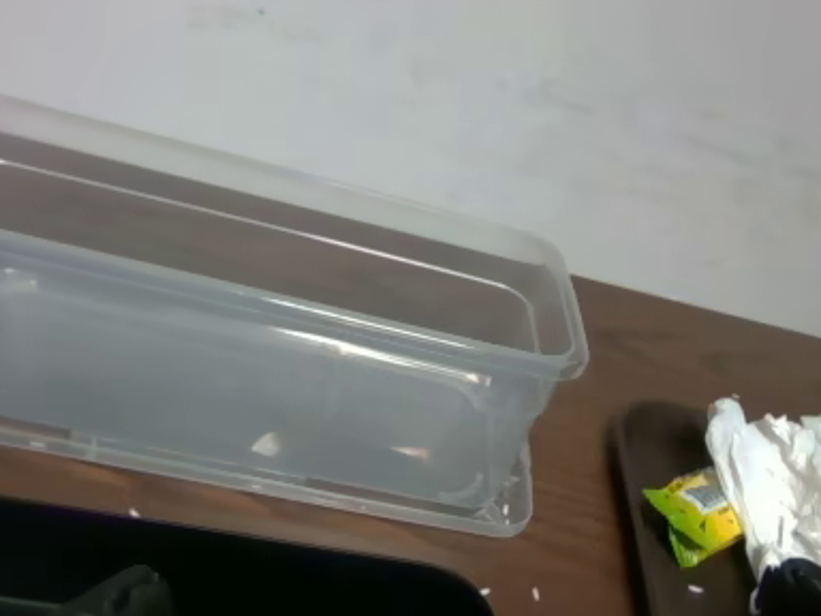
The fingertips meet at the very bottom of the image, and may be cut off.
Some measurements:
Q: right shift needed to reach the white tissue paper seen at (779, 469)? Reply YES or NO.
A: YES
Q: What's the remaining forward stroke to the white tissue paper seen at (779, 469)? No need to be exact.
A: 0.23 m.
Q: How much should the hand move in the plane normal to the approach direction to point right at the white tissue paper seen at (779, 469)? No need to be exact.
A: Right: 0.17 m and down: 0.14 m.
